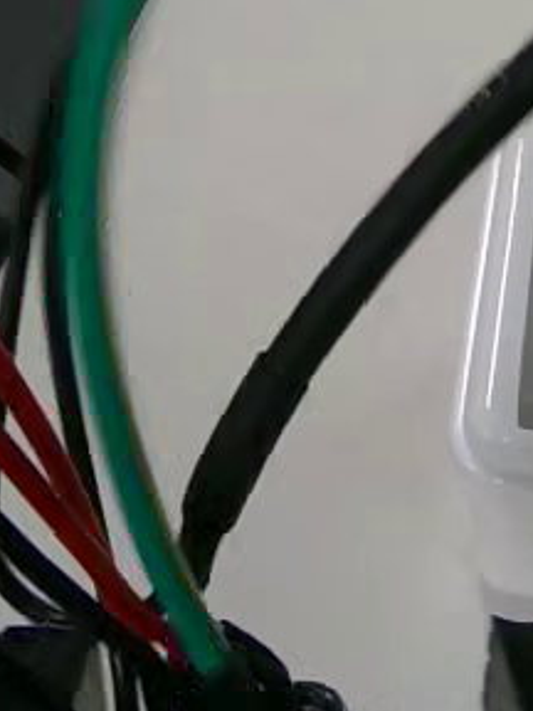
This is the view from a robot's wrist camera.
So how far is the surface at column 243, row 151 from the surface at column 354, row 181? Round it.
=> around 0.07 metres
Find the real distance, not the image one, between the surface at column 213, row 65 and the surface at column 230, row 270. Round it.
=> around 0.16 metres
Give me the depth of the surface at column 354, row 181. Round it.
=> around 0.49 metres
does the surface at column 457, row 50 sit further than 0.4 metres away from the lens
Answer yes or no.
=> yes
How far is the surface at column 526, row 556 from me, looking through this camera? Round it.
=> around 0.32 metres
How far does the surface at column 294, row 48 lie from the point of view of this shot? Round it.
=> around 0.55 metres
how far the surface at column 294, row 48 from the surface at column 526, row 556
Round it.
=> around 0.35 metres
Along the viewing direction, how far away is the surface at column 230, row 270? Round it.
=> around 0.47 metres
